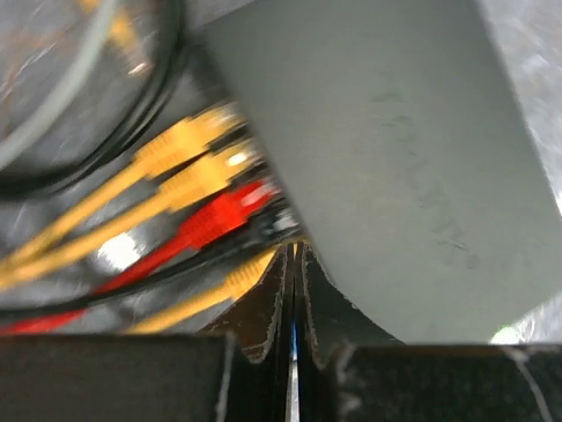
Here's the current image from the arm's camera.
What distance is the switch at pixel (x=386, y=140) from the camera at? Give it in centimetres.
16.6cm.
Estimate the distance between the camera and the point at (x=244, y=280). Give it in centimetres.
17.6cm.
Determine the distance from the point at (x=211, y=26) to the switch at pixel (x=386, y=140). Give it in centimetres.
7.4cm.
